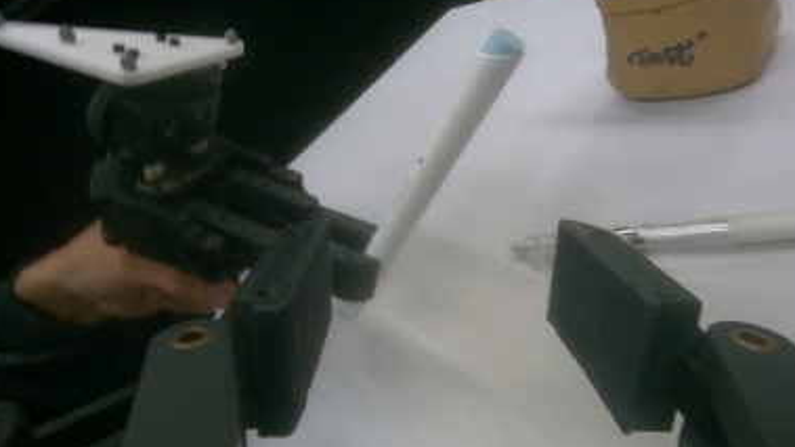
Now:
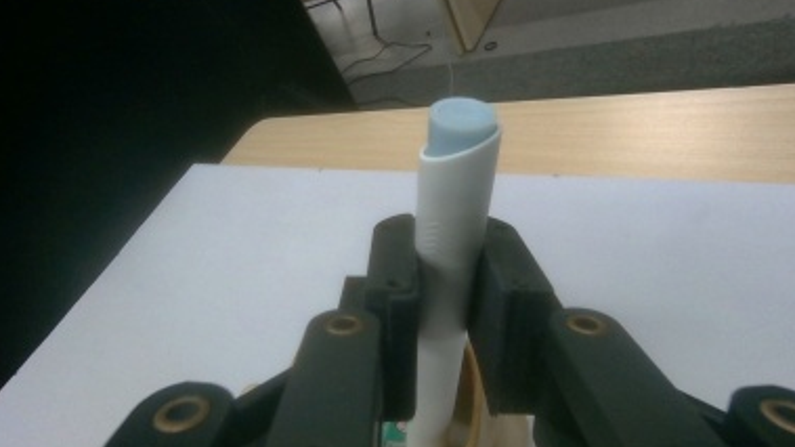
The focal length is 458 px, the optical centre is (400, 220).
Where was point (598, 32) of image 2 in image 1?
out of view
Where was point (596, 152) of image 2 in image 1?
out of view
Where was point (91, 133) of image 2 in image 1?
[336, 45]
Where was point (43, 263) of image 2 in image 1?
[292, 144]
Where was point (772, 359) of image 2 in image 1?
out of view
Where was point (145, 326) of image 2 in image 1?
[426, 85]
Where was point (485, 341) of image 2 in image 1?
on the gripper
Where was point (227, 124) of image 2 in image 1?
hidden
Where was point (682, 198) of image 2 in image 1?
out of view
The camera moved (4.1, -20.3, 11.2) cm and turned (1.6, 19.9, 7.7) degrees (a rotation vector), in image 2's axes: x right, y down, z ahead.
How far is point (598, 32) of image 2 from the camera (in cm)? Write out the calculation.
Same point in image 1: out of view, so can't triangulate
Depth ≈ 150.7 cm
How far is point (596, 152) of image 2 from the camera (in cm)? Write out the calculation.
Same point in image 1: out of view, so can't triangulate
Depth ≈ 30.3 cm
